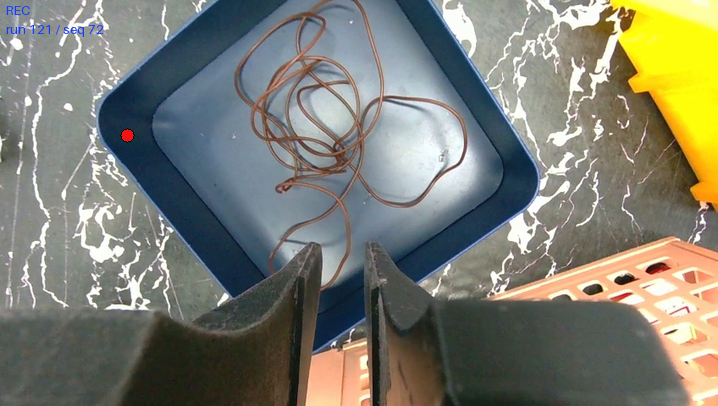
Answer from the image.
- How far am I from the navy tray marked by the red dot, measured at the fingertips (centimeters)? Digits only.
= 15.7
